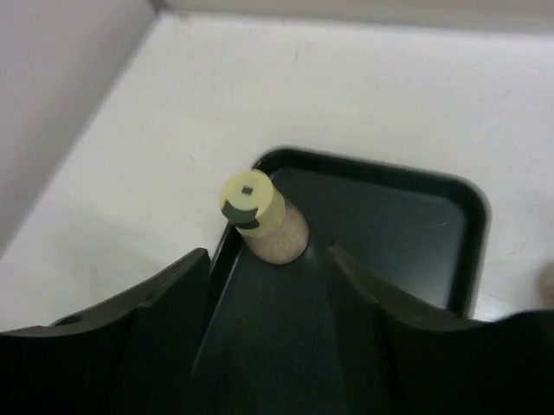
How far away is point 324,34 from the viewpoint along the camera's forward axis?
46.7 centimetres

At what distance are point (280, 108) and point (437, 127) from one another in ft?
0.614

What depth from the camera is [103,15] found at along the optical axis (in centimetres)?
57.8

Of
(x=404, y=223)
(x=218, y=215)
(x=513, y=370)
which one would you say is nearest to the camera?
(x=513, y=370)

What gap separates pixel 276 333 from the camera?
32.8 cm

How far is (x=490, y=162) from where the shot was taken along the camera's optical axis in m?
0.337

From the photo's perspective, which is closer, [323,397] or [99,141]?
[323,397]

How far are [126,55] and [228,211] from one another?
461mm

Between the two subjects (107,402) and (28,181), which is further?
(28,181)

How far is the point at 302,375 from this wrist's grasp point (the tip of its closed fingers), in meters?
0.208

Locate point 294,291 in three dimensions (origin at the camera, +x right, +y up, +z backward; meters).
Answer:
(0.016, -0.081, -0.340)

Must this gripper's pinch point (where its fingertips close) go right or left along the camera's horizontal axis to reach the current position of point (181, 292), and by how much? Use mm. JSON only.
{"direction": "left", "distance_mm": 26}

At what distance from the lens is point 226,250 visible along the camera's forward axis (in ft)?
1.182

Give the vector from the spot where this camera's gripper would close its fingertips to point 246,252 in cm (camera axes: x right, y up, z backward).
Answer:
(-3.0, -2.6, -22.2)

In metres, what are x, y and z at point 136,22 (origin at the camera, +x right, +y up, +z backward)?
(-0.264, 0.350, -0.625)

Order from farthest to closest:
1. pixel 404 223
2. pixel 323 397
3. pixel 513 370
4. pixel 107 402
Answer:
pixel 404 223, pixel 323 397, pixel 107 402, pixel 513 370

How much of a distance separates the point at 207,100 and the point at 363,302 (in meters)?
0.448

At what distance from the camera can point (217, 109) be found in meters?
0.465

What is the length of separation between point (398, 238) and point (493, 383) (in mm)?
309

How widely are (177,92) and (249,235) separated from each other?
12.36 inches

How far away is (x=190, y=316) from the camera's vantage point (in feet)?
0.380

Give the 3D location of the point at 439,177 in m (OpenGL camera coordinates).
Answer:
(0.152, 0.031, -0.321)

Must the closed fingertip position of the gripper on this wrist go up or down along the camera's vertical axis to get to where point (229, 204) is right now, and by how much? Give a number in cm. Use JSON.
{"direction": "up", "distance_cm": 2.4}

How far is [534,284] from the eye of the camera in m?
0.287

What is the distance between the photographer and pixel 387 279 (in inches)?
12.64

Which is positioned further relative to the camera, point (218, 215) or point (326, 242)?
point (218, 215)

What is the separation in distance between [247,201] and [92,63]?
50.1cm
